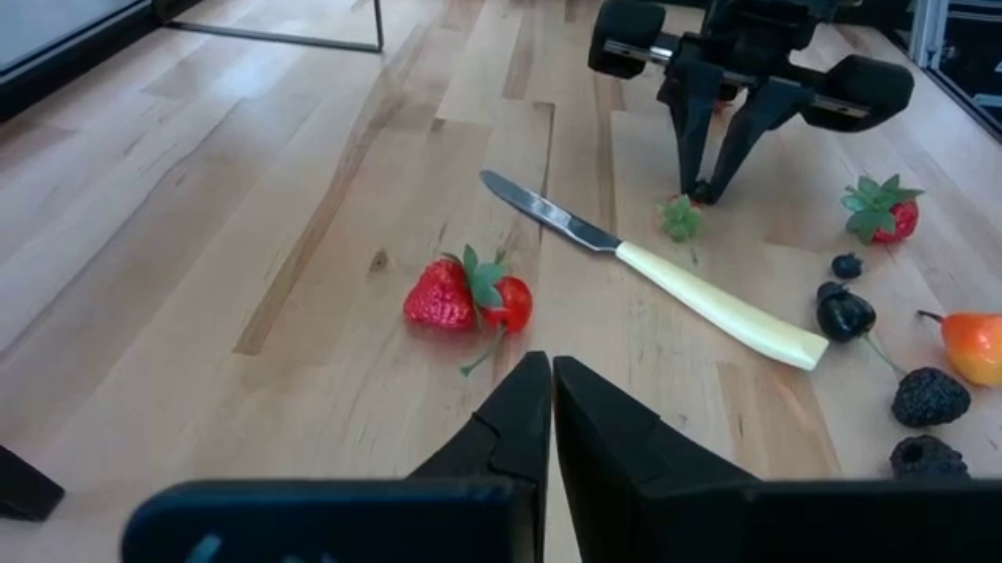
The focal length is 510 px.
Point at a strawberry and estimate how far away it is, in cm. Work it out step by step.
Pixel: (882, 204)
Opposite edges: (881, 185), (884, 242)
Apparent size = √((884 − 881)² + (242 − 185)²) = 57 px
Real size ≈ 3.3 cm
Depth = focal length × real size / apparent size = 510 × 3.3 / 57 = 29.5 cm
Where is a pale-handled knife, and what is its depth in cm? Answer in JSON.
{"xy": [780, 341], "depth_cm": 23.3}
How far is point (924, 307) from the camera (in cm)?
27.2
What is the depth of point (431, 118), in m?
0.37
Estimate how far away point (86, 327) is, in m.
0.23
